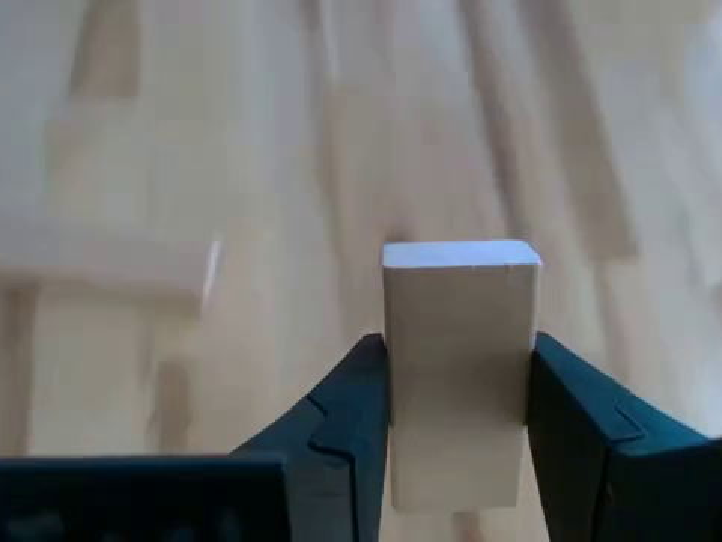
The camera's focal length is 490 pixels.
### What depth does the camera see pixel 89,341 at? No need to be exact.
0.21 metres

### How far back from the lens is the plain light-wood block seen at 459,301? No need to be exact.
0.09 metres

### Please determine how far apart the plain light-wood block seen at 459,301 and pixel 448,520 are. No need to be exact.
0.17 metres

